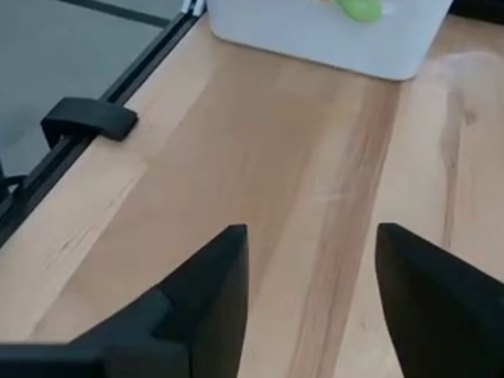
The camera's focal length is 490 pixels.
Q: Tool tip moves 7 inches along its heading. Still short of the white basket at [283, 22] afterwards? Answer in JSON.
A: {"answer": true}
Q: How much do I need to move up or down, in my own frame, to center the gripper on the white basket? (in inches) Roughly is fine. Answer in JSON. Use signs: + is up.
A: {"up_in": 1}
